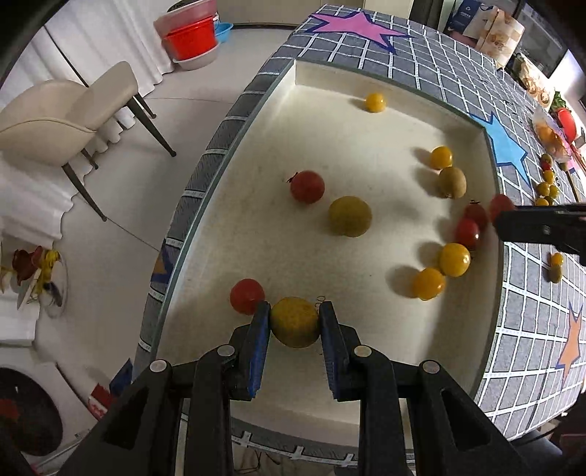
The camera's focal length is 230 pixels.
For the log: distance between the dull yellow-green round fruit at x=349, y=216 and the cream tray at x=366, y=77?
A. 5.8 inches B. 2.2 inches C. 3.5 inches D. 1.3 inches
A
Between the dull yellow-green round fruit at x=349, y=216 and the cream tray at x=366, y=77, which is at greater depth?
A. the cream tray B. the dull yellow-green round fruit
A
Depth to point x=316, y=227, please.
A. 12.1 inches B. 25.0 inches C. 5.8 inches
C
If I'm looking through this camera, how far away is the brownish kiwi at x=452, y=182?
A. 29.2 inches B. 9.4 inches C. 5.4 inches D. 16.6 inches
C
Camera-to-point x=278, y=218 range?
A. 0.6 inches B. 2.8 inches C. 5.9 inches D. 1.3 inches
C
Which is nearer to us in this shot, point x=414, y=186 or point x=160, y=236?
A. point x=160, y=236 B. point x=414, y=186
B
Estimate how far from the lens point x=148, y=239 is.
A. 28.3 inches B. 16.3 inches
A
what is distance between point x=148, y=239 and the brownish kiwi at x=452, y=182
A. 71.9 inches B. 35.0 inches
B
